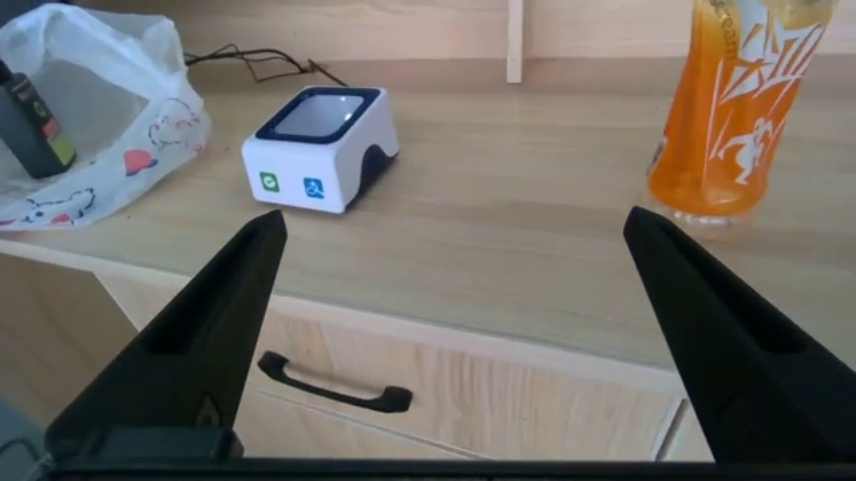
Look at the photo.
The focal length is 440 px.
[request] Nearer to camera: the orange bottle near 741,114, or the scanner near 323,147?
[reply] the orange bottle
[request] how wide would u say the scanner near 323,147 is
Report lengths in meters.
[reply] 0.136 meters
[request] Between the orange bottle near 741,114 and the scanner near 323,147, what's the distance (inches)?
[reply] 10.6 inches
